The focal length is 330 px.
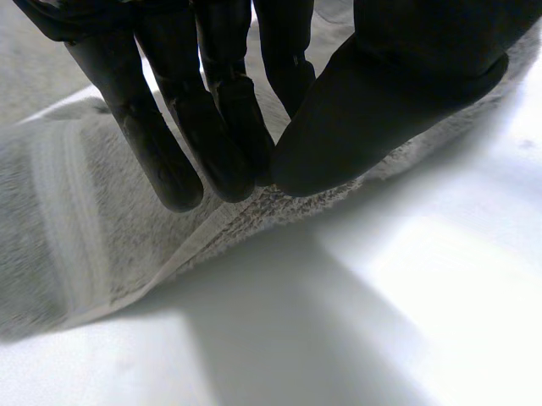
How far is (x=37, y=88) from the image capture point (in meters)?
0.63

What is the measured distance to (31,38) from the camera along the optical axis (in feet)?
1.96

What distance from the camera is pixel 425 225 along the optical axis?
0.26 m

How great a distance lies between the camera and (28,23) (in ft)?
1.93

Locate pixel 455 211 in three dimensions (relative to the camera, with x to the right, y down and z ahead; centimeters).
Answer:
(14.8, 0.4, 26.7)

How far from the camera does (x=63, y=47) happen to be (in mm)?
628

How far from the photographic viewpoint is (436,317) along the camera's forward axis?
0.734 ft

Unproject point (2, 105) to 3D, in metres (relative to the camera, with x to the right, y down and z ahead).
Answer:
(-0.503, -0.189, 0.617)

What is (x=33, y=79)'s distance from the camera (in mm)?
624

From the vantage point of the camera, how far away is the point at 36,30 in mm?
598

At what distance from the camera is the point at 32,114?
646mm
